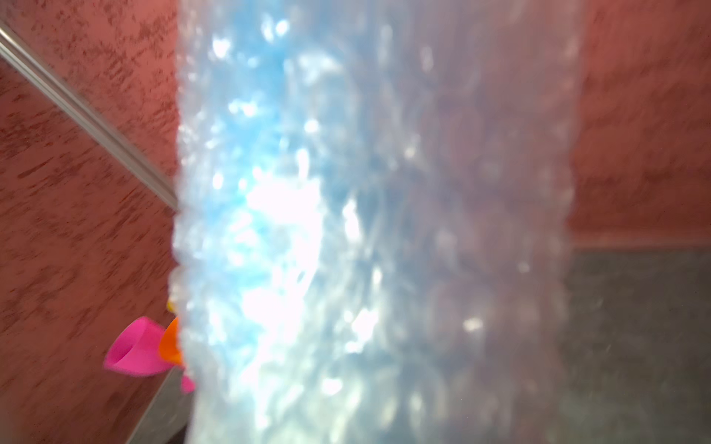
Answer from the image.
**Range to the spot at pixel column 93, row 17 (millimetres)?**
Close to 373 millimetres.

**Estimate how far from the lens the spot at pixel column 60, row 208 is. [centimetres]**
About 51.5 centimetres.

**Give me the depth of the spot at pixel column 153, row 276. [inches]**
25.5 inches.

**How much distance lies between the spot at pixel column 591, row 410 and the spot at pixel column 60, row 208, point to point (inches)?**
It comes to 37.1 inches.

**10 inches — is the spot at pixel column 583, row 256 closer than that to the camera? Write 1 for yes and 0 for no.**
0

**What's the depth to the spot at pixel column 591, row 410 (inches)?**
11.6 inches.

